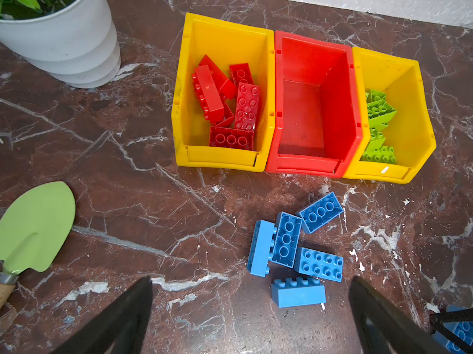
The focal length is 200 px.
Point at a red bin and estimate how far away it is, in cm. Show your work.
Position in the image: (302, 167)
Opposite edges: (312, 174), (321, 41)
Size in the image = √((321 - 312)² + (174 - 41)²) = 133 px
Real size ≈ 18.3 cm
Distance from the camera = focal length · real size / size in the image = 200 · 18.3 / 133 = 27.5 cm
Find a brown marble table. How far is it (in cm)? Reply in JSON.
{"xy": [121, 153], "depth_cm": 28.0}
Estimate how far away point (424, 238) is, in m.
0.340
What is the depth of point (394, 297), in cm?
30.6
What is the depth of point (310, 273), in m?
0.272
